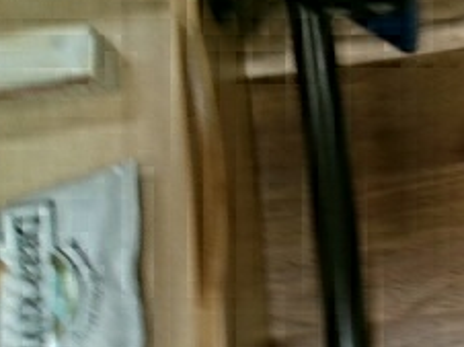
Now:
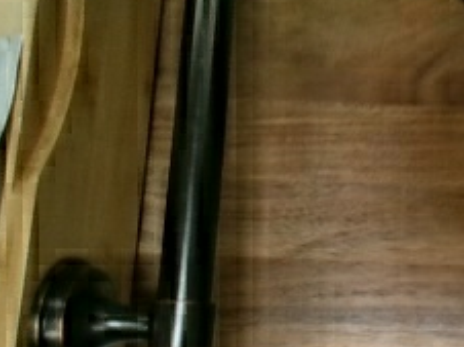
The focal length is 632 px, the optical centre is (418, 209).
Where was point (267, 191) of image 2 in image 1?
[375, 260]
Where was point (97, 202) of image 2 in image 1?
[245, 301]
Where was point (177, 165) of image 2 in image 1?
[322, 258]
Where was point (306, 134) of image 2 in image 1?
[399, 200]
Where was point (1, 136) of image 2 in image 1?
[134, 255]
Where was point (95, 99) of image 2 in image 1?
[231, 210]
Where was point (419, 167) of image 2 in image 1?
out of view
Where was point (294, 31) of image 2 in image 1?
[369, 109]
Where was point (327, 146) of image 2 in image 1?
[420, 208]
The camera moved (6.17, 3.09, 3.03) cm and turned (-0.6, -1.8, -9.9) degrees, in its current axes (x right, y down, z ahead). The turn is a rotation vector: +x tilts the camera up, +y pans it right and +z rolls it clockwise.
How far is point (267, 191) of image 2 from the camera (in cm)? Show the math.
Same point in image 1: (375, 260)
Lens distortion: small
Corrected for the turn = (375, 260) rotated by (0.6, 1.8, 9.9) degrees = (387, 247)
Parallax in x = 387 - 267 = 120 px
Pixels from centre = 387 - 418 = -31 px
Depth = (focal length * move right - pixels from centre * move ahead) / parallax = (632 * 6.17 - (-31) * 3.03) / 120 = (3899.44 - (-93.93)) / 120 = 3993.37 / 120 = 33.3 cm
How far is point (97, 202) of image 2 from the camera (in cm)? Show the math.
Same point in image 1: (245, 301)
Lens distortion: small
Corrected for the turn = (245, 301) rotated by (0.6, 1.8, 9.9) degrees = (254, 264)
Parallax in x = 254 - 97 = 157 px
Pixels from centre = 254 - 418 = -164 px
Depth = (focal length * move right - pixels from centre * move ahead) / parallax = (632 * 6.17 - (-164) * 3.03) / 157 = (3899.44 - (-496.92)) / 157 = 4396.36 / 157 = 28.0 cm
